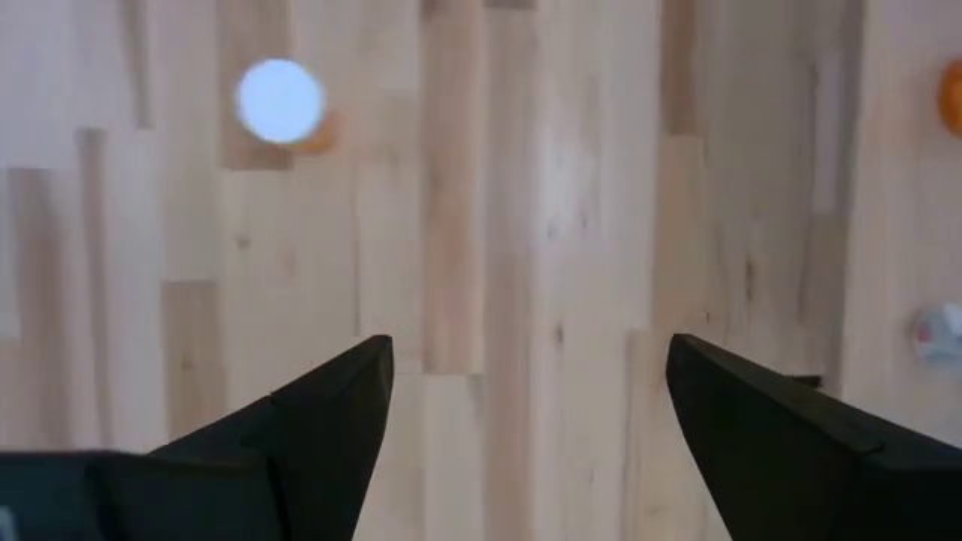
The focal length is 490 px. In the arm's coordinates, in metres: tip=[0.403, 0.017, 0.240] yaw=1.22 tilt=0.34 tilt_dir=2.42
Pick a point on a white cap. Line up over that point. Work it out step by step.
White cap: pixel (278, 96)
Going straight down, the gripper lands at: (462, 284)
Offset right in the image ≈ -0.103 m
Offset up in the image ≈ 0.107 m
Image right, in the arm's axes = (cos(yaw), sin(yaw)) = (cos(1.22), sin(1.22)) = (0.344, 0.939)
Image up, in the arm's axes = (-sin(yaw), cos(yaw)) = (-0.939, 0.344)
Move = offset right · image right + offset up · image up = -0.103 · (0.344, 0.939) + 0.107 · (-0.939, 0.344) = (-0.136, -0.060) m
New position = tip + move = (0.403, 0.017) + (-0.136, -0.060) = (0.267, -0.043) m
Length of the move = √((-0.136)² + (-0.060)²) = 0.149 m
Lined up before the move (within 0.02 m)? 0.149 ≥ 0.02, so no
